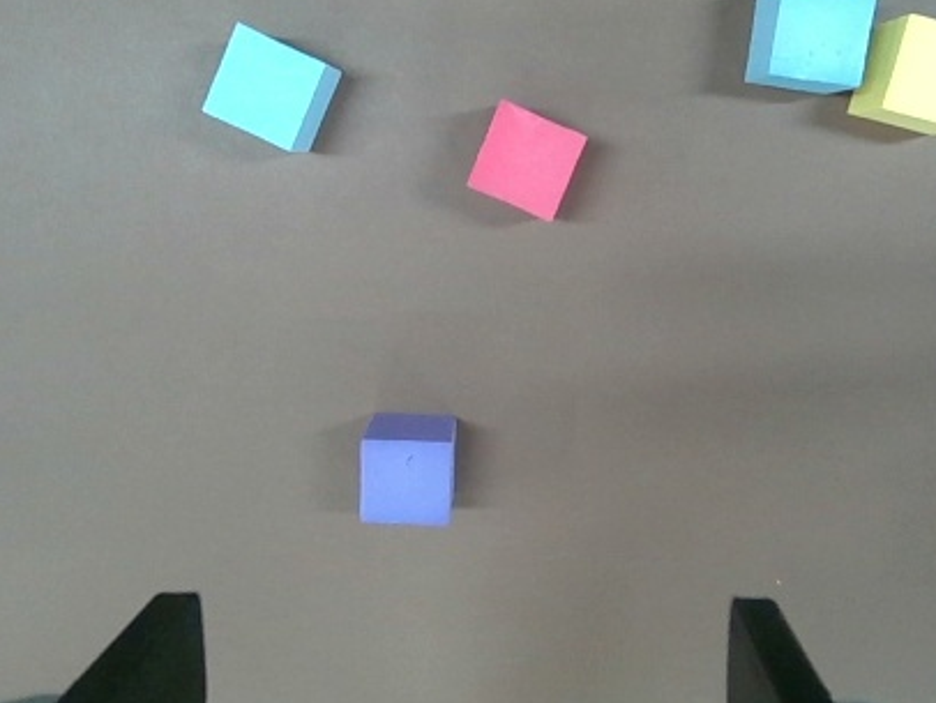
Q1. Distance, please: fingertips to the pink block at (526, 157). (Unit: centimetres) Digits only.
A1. 42.8

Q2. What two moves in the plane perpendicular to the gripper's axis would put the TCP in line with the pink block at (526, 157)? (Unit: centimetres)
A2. right: 1.3; up: 12.3

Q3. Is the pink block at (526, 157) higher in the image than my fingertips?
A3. yes

